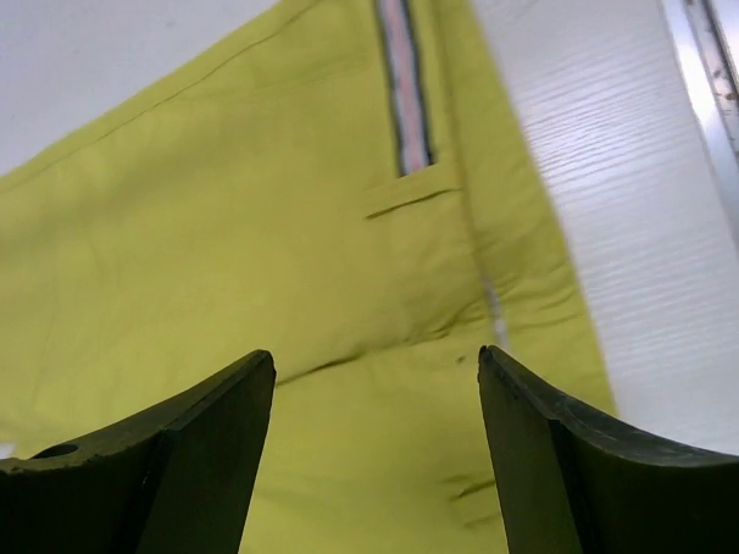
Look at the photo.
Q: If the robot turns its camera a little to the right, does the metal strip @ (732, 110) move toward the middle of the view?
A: yes
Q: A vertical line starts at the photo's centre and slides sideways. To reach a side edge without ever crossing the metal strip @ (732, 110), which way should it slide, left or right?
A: left
